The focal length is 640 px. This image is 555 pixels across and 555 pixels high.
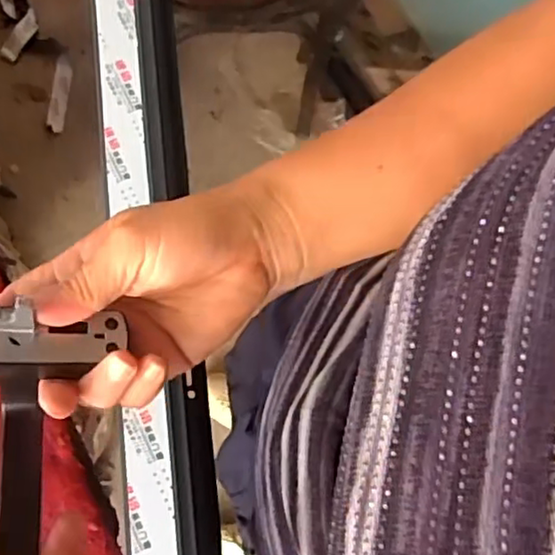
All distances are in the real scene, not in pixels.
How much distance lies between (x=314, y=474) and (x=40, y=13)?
5.013 ft

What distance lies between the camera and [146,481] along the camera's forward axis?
0.416m

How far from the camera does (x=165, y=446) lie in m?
0.426

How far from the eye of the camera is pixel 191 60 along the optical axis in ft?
5.006

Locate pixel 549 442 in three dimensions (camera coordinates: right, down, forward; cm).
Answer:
(6.9, 4.5, 18.1)

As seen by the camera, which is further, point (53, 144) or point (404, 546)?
point (53, 144)

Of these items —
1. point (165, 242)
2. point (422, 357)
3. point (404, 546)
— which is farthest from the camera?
point (165, 242)

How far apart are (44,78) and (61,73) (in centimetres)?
8.3

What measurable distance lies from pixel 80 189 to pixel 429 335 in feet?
4.126

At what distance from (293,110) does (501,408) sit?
140.5 cm

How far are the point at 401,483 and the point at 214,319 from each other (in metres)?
0.138

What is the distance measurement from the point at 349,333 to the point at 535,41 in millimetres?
160

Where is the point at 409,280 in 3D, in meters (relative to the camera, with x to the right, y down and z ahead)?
(0.042, 0.003, 0.232)

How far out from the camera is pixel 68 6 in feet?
5.107

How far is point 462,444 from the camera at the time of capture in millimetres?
194

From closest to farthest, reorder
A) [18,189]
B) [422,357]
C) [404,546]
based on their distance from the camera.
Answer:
[404,546]
[422,357]
[18,189]

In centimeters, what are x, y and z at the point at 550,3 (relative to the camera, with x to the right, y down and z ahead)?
(12.2, -12.5, 35.1)

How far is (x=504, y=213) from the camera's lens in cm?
21.6

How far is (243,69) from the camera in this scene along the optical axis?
160.0 centimetres

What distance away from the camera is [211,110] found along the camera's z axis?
1498 millimetres

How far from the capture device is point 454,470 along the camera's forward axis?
0.192 m
